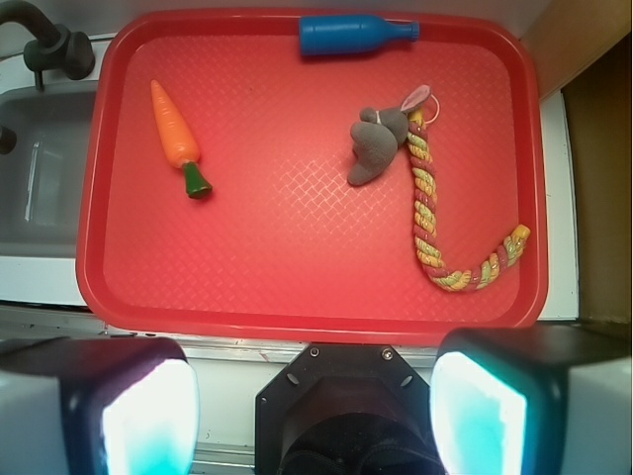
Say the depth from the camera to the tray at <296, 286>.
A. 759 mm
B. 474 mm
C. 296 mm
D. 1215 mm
C
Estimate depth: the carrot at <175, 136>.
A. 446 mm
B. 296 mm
B
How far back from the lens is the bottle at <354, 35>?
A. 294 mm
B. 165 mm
A
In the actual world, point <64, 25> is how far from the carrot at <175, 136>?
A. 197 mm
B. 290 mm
A
